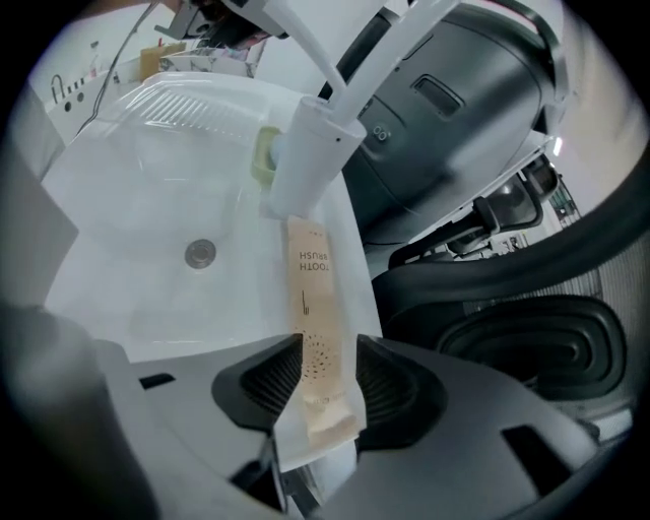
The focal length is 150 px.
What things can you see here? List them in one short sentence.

I can see a white sink, a beige packet, a white cup-like holder, black gripper fingers, a dark grey case and a black hose.

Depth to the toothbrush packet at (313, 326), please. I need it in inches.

The camera is 4.9 inches from the toothbrush packet at (313, 326).

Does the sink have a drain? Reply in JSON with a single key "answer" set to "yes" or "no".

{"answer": "yes"}

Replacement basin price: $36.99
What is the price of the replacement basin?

The replacement basin costs $36.99.

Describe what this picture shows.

A gripper holds a beige paper packet over the edge of a white sink, with dark grey equipment and a thick black hose off to the right.

